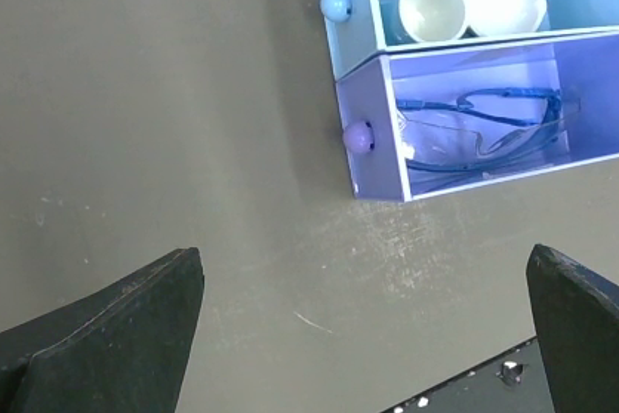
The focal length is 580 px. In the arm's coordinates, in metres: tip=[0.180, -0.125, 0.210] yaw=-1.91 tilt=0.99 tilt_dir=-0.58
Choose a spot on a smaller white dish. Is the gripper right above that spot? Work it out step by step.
Smaller white dish: pixel (431, 6)
Going straight down, the gripper lands at: (251, 247)
Error right in the image ≈ 0.100 m
Error up in the image ≈ 0.142 m
Image right, in the arm's axes = (cos(yaw), sin(yaw)) = (cos(-1.91), sin(-1.91)) = (-0.333, -0.943)
Image up, in the arm's axes = (-sin(yaw), cos(yaw)) = (0.943, -0.333)
Move = error right · image right + error up · image up = 0.100 · (-0.333, -0.943) + 0.142 · (0.943, -0.333) = (0.101, -0.142) m
Goal = tip + move = (0.180, -0.125) + (0.101, -0.142) = (0.281, -0.267) m
Distance to move = √(0.101² + (-0.142)²) = 0.174 m
Lined up (within 0.02 m)? 0.174 ≥ 0.02, so no
